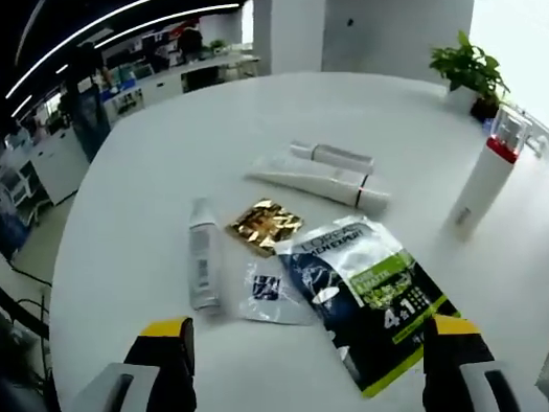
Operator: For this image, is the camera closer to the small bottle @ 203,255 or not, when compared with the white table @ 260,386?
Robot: No
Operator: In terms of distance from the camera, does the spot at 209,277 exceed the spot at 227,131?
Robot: No
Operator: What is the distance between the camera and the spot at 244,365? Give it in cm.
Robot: 13.4
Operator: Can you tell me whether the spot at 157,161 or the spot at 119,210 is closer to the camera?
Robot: spot at 119,210
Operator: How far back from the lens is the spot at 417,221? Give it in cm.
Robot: 22.3
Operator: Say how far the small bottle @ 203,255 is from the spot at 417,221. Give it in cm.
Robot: 23.6
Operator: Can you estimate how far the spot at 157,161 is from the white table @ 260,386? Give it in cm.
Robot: 38.5
